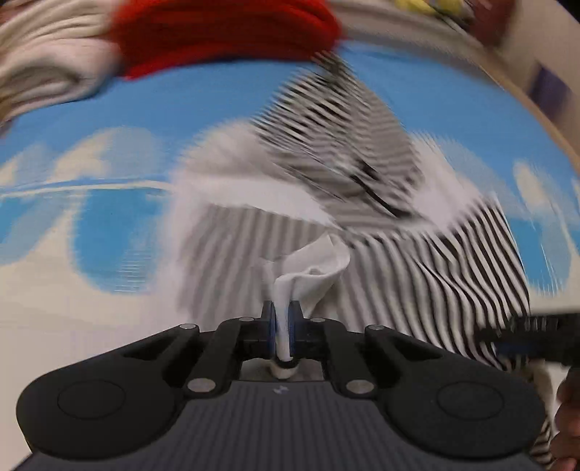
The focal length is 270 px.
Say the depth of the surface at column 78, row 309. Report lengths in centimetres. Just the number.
23.1
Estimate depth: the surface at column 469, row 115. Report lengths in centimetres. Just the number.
47.2
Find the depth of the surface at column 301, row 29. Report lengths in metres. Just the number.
0.481
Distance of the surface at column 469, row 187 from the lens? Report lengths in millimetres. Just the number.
338
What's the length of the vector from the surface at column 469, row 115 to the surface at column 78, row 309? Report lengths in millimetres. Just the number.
795
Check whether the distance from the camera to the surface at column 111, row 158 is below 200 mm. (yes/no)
No
